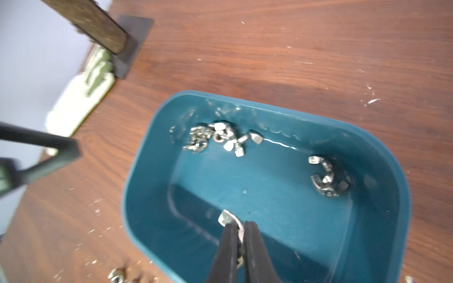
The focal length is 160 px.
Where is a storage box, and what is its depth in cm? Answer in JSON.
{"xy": [146, 157], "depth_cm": 20.1}
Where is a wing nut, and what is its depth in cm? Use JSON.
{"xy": [227, 217], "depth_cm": 18.3}
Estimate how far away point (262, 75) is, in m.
0.237
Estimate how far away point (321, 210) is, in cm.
16.6
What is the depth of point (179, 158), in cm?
24.2
